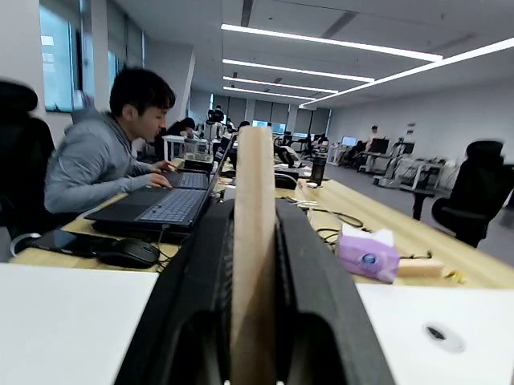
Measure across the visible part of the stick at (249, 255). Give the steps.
True span ~ 1.2 cm
Opposite edges: (233, 255), (274, 255)
Apparent span = 274 - 233 = 41 px
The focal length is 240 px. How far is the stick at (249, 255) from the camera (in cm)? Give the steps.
Depth = focal length * true span / apparent span = 240 * 1.2 / 41 = 7.0 cm
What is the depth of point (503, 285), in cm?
54.1
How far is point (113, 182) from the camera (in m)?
0.863
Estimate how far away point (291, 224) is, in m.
0.074
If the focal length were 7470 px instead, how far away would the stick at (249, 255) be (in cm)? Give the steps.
Depth = focal length * true span / apparent span = 7470 * 1.2 / 41 = 218.6 cm
